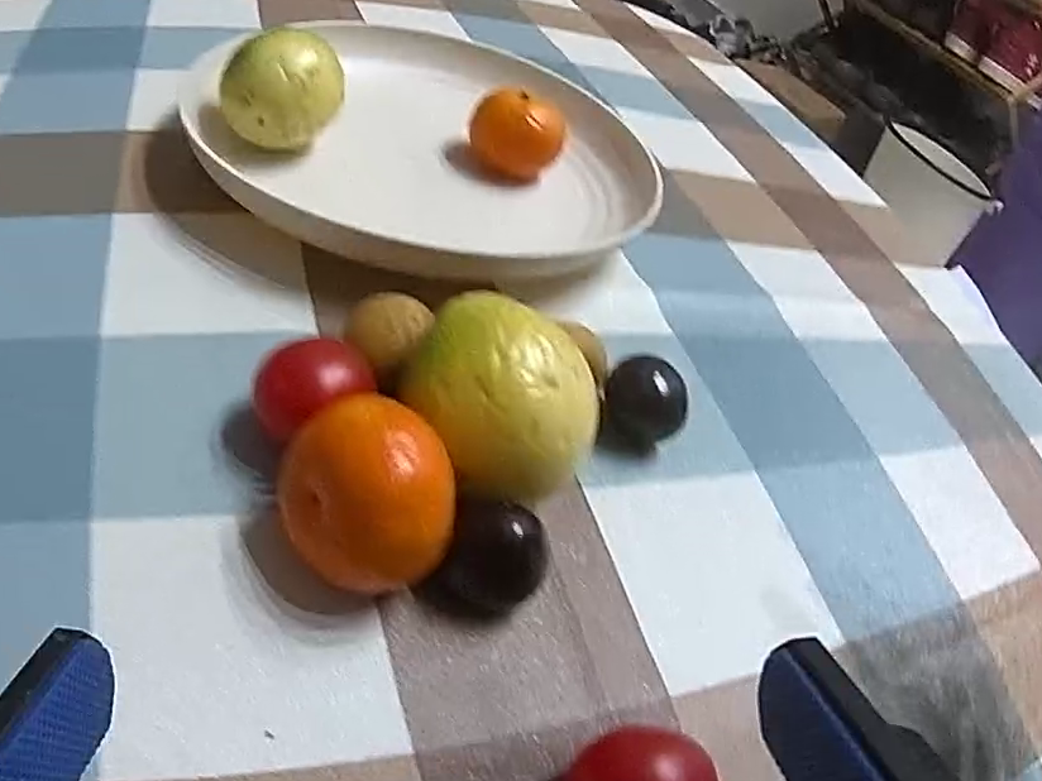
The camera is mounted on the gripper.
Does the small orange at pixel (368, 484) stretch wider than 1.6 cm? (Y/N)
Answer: Y
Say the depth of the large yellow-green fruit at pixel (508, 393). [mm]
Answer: 174 mm
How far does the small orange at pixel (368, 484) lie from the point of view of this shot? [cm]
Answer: 16 cm
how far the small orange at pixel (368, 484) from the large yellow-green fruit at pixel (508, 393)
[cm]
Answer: 4 cm
